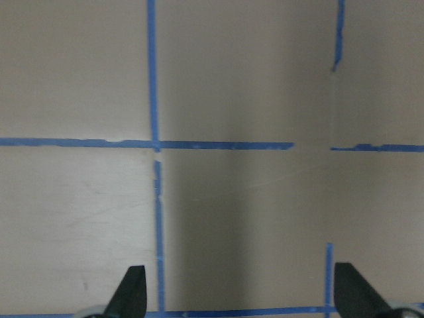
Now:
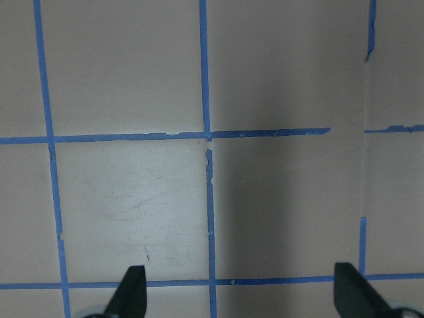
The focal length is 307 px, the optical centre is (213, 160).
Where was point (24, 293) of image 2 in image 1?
out of view
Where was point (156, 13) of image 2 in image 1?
out of view
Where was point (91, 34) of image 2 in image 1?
out of view
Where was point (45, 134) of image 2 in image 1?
out of view
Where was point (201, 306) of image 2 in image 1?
out of view
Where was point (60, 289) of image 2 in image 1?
out of view
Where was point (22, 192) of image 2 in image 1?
out of view
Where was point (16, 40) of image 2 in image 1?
out of view
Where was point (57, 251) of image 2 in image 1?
out of view
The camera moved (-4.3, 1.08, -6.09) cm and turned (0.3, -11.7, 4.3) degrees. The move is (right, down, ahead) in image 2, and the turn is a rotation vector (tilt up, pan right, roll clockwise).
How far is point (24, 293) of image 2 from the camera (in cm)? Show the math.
Same point in image 1: out of view, so can't triangulate
Estimated depth ~ 50.4 cm
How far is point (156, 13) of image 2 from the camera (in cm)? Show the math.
Same point in image 1: out of view, so can't triangulate
Estimated depth ~ 44.4 cm
